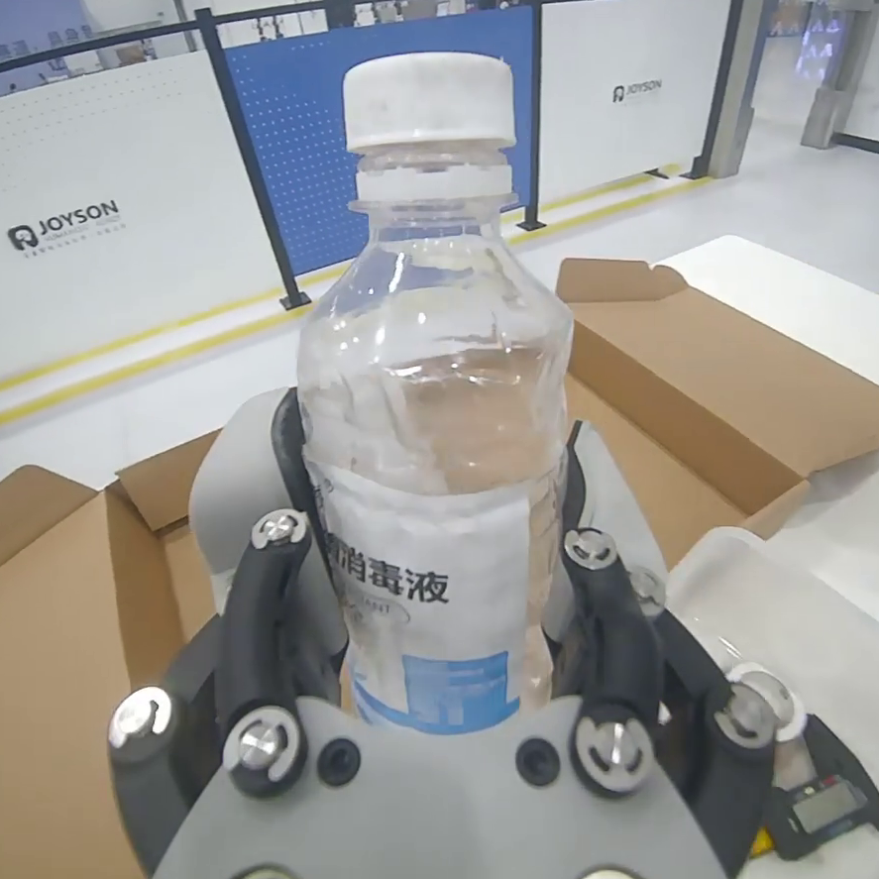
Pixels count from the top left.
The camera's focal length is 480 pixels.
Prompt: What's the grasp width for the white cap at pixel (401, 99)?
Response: 1.5 centimetres

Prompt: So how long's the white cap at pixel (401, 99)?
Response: 3.3 centimetres

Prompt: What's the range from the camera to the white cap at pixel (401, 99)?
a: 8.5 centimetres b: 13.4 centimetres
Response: a: 8.5 centimetres

